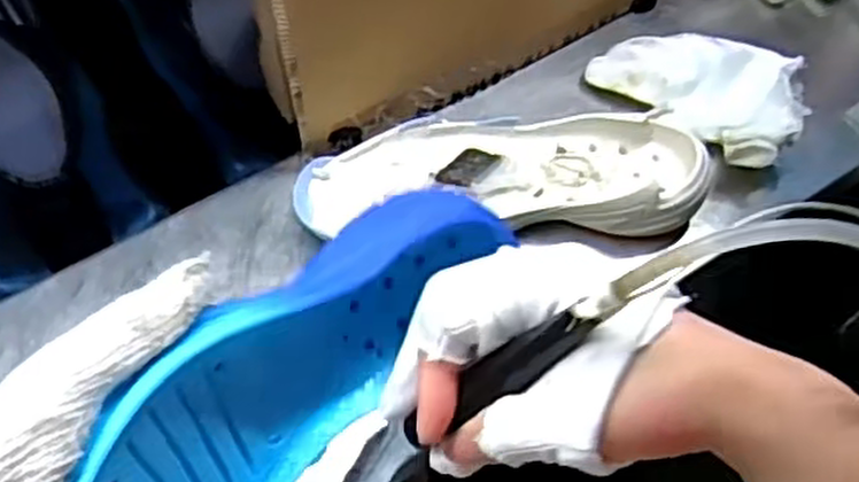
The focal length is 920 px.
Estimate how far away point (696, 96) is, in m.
0.688
